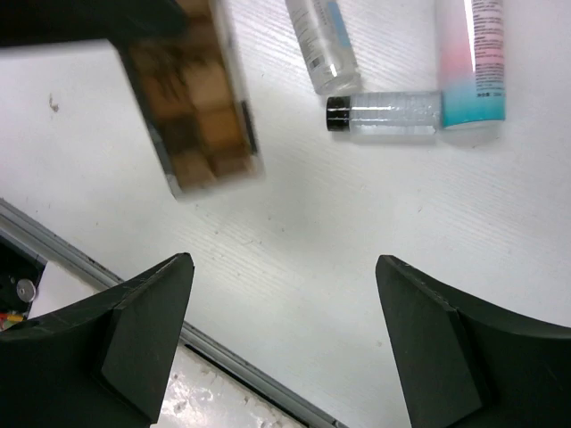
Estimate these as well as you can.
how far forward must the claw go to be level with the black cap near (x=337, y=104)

175 mm

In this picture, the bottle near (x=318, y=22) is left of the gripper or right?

right

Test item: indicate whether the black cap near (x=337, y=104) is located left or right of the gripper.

right

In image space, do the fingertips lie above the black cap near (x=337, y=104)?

no

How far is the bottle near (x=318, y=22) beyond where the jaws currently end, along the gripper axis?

217 mm

